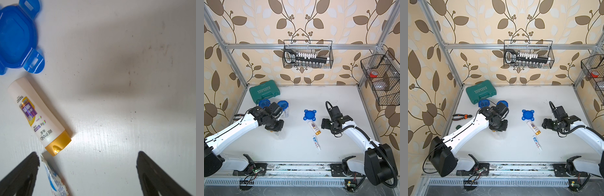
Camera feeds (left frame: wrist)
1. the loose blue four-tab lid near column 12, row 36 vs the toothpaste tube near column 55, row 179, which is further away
toothpaste tube
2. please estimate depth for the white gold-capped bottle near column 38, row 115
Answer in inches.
6.1
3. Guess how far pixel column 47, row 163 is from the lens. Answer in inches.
7.4
